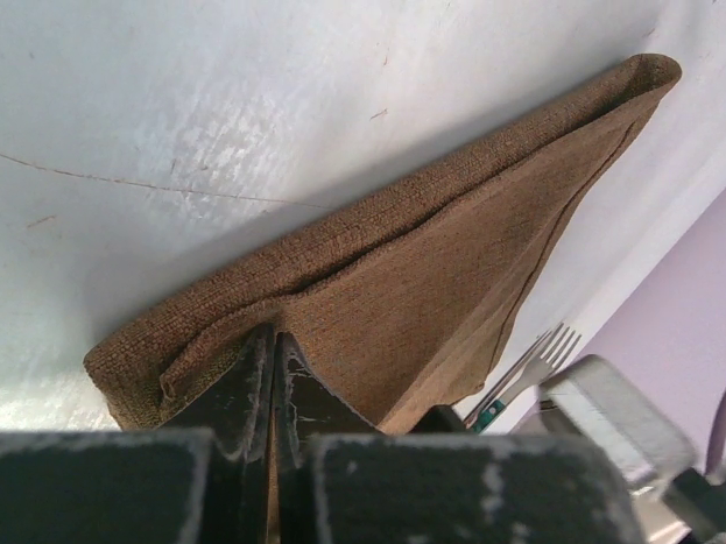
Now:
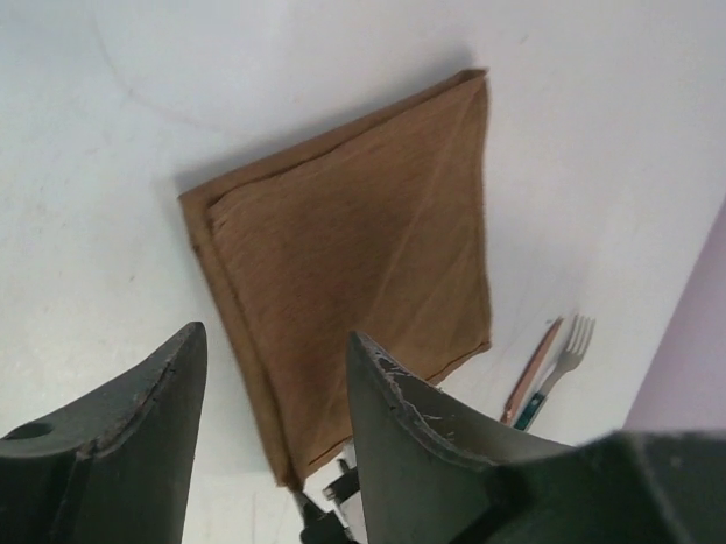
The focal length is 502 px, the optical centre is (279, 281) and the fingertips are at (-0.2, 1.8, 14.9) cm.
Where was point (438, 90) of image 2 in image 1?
[609, 98]
